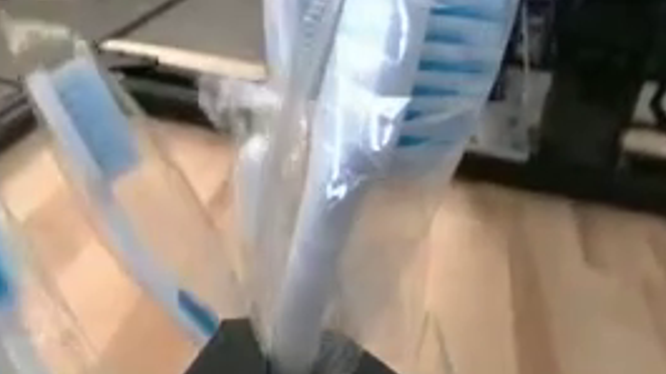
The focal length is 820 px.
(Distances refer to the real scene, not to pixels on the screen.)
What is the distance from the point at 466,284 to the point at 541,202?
6.25 inches

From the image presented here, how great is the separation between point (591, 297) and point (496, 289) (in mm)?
58

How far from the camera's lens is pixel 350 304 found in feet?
0.29

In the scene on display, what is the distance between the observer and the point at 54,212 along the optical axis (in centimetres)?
47.2

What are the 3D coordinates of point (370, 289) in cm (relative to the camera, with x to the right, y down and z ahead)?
(0.4, 1.1, 9.0)

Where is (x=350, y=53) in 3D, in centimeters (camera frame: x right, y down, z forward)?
(0.1, -1.4, 8.6)

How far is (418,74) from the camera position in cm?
8.6

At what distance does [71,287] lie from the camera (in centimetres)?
40.7

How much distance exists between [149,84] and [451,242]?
9.88 inches

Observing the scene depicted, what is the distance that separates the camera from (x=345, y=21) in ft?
0.29

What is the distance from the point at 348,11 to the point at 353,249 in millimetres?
25

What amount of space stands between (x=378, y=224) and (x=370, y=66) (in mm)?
17

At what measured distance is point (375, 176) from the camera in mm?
87

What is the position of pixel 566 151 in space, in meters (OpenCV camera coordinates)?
(0.152, -0.023, 0.573)

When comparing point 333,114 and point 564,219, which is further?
point 564,219

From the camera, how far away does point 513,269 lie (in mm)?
515

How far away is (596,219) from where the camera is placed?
2.006ft

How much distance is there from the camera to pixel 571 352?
442mm
